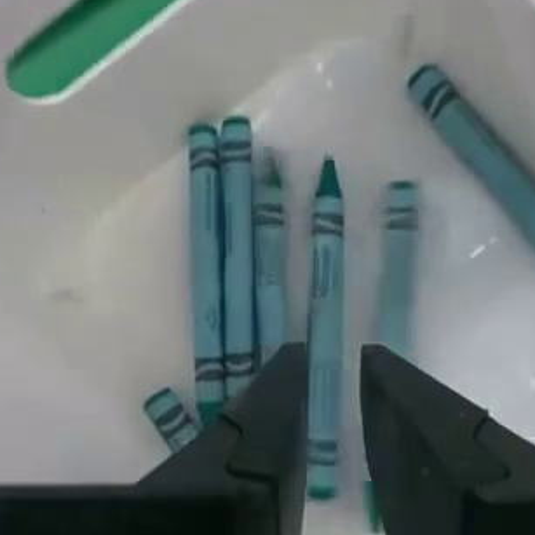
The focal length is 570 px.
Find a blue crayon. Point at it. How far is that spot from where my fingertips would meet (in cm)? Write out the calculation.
Where the fingertips would meet: pixel (336, 368), depth ≈ 11.0 cm
Blue crayon: pixel (325, 283), depth ≈ 15.3 cm
Forward = object depth − fingertip depth = 15.3 − 11.0 = 4.3 cm
Right of the fingertips ≈ 0.1 cm
Down from the fingertips ≈ -1.6 cm
Distance = √(forward² + right² + down²) = √(4.3² + 0.1² + (-1.6)²) = 4.6 cm
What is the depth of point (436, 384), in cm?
8.6
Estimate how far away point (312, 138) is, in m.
0.171
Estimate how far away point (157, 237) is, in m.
0.171
